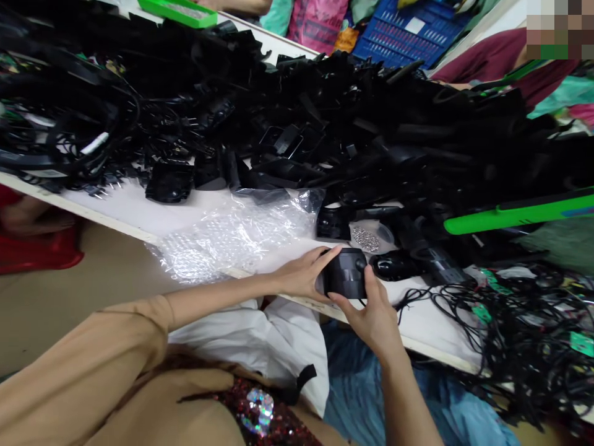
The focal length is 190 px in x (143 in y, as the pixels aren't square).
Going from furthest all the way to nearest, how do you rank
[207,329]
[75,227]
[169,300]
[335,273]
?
[75,227] → [207,329] → [335,273] → [169,300]

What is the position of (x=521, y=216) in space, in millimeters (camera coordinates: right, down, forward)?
(283, -10, 281)

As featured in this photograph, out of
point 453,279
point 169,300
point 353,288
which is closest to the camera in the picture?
point 169,300

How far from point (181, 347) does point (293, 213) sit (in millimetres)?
401

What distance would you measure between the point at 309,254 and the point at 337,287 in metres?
0.08

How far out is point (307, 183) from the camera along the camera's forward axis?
1.409 feet

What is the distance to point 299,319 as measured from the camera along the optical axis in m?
0.47

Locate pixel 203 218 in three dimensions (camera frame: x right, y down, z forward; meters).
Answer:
(-0.183, -0.011, 0.360)

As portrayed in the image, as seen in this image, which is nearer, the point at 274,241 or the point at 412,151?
the point at 274,241

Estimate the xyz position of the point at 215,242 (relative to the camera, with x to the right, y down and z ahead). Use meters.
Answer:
(-0.149, 0.047, 0.339)

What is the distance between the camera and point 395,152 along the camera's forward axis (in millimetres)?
450

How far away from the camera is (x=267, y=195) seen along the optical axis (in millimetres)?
372

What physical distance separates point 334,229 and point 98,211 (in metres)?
0.46

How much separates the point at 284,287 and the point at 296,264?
5.7 cm

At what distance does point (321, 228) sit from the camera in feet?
1.45

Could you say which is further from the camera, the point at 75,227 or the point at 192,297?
the point at 75,227

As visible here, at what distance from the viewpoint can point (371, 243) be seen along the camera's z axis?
0.45 m

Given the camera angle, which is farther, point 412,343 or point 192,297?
point 412,343

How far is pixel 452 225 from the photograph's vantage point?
1.127 feet

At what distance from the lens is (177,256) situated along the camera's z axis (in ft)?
1.01

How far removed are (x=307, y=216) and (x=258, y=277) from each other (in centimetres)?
19.8

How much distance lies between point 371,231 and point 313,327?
1.076 feet

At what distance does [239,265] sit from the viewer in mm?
341
